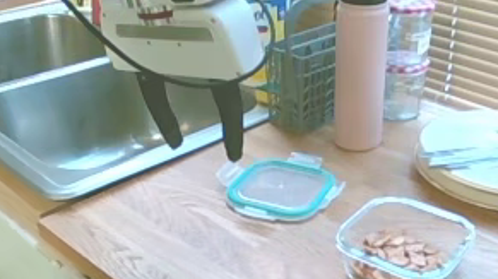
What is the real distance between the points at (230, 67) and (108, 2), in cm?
16.8
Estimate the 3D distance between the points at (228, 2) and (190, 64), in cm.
8.6
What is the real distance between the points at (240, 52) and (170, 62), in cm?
10.2
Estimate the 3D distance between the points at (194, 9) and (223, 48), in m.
0.045
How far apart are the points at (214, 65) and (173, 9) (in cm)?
6.6
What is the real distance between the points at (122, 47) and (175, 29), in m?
0.091
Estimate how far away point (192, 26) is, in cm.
65.8
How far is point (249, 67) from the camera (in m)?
0.650
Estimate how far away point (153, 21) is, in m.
0.688
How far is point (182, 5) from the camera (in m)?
0.635
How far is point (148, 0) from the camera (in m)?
0.640
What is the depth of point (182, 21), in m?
0.663
